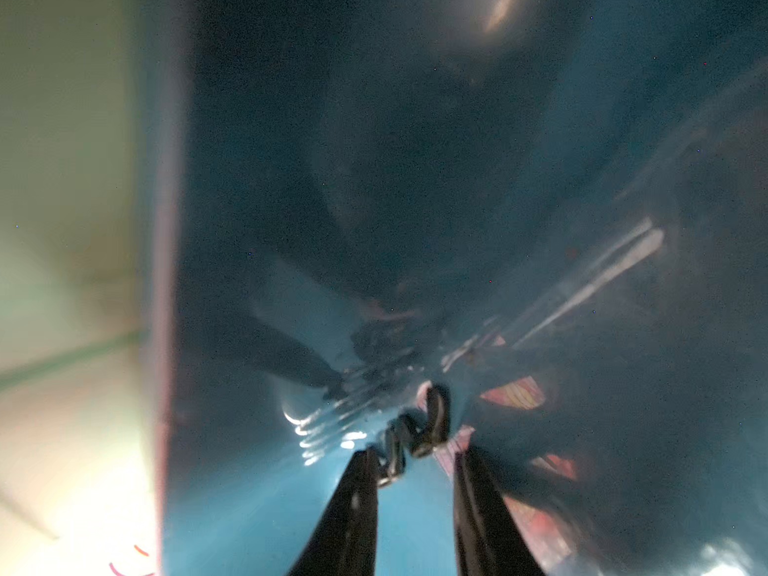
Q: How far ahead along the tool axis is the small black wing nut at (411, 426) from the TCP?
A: Close to 14 mm.
